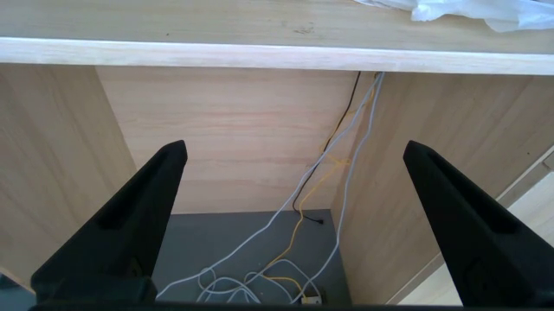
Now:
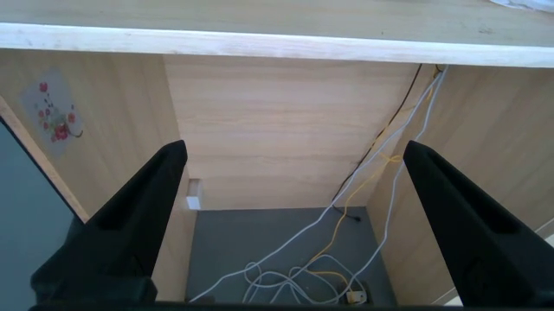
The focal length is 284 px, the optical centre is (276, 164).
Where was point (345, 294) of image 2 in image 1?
[299, 300]
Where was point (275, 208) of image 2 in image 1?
[237, 211]
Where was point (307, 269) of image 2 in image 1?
[263, 274]
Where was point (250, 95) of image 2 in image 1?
[189, 98]
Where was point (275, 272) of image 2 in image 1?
[230, 278]
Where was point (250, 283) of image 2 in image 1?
[203, 290]
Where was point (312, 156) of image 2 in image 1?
[266, 159]
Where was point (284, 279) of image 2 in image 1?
[238, 285]
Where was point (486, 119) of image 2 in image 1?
[418, 121]
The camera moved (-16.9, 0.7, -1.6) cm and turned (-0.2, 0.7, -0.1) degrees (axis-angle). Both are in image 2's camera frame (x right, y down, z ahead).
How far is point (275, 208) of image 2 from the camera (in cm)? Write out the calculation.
In image 1: (237, 211)
Lens distortion: small
Without the rotation = (237, 211) rotated by (0.2, -0.7, 0.1) degrees = (233, 210)
Parallax in x = 233 - 275 = -42 px
Pixels from centre = 233 - 276 = -43 px
Depth = (focal length · move right - pixels from centre · move ahead) / parallax = (284 · (-16.9) - (-43) · (-1.6)) / (-42) = (-4799.6 - 68.8) / (-42) = -4868.4 / (-42) = 115.9 cm
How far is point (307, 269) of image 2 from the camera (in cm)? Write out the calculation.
In image 1: (263, 274)
Lens distortion: small
Without the rotation = (263, 274) rotated by (0.2, -0.7, 0.1) degrees = (259, 273)
Parallax in x = 259 - 307 = -48 px
Pixels from centre = 259 - 276 = -17 px
Depth = (focal length · move right - pixels from centre · move ahead) / parallax = (284 · (-16.9) - (-17) · (-1.6)) / (-48) = (-4799.6 - 27.2) / (-48) = -4826.8 / (-48) = 100.6 cm
